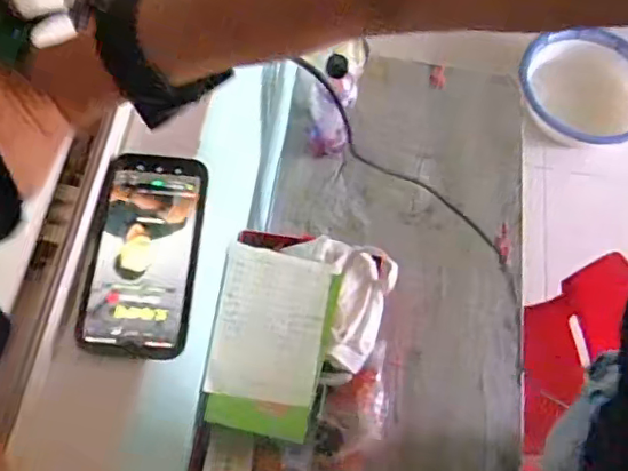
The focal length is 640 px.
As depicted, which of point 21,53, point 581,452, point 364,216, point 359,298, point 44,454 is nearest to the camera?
point 21,53

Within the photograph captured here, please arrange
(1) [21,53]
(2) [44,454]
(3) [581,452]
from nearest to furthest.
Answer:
(1) [21,53] → (3) [581,452] → (2) [44,454]

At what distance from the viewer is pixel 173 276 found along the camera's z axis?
0.500 metres

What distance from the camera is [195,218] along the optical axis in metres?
0.521

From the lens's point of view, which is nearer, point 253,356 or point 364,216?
point 253,356

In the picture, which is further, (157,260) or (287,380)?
(287,380)

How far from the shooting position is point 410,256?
3.315 feet

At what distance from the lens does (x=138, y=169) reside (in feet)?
1.758

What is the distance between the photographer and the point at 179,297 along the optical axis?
493 millimetres

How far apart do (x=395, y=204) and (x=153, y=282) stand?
2.003 feet

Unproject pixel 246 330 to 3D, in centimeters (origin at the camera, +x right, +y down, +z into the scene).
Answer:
(-8.5, 12.0, 81.0)

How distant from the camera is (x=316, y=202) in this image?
3.370ft

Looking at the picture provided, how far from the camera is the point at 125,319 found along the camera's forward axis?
18.83 inches

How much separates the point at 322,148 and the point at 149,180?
54.3 centimetres

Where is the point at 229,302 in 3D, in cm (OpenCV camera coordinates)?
(-10.7, 8.4, 81.3)

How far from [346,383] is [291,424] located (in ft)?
0.284

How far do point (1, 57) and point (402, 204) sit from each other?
2.419ft

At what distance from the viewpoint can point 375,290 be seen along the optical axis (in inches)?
33.98

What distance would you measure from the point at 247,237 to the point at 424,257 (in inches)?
11.33

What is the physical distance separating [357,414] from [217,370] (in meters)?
0.184

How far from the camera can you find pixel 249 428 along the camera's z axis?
30.45 inches

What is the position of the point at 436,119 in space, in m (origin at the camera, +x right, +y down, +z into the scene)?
(0.210, -0.199, 1.102)

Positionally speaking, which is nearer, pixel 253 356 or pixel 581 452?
pixel 581 452
